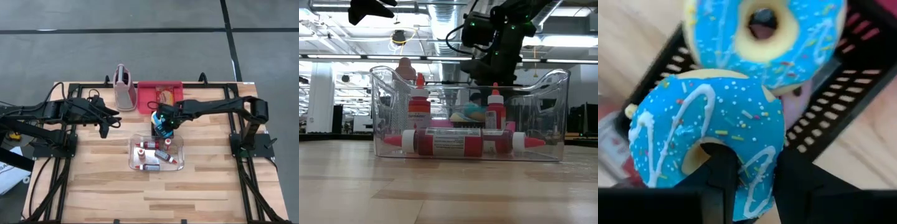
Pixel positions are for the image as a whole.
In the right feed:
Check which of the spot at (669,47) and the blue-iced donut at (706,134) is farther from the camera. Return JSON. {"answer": "spot at (669,47)"}
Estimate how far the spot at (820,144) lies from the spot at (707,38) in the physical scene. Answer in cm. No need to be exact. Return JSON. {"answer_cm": 8}
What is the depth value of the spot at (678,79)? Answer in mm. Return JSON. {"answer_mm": 82}
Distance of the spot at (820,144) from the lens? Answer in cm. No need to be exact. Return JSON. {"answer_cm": 11}
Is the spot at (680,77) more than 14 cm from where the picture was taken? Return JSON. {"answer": false}
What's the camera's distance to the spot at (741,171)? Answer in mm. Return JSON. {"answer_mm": 87}
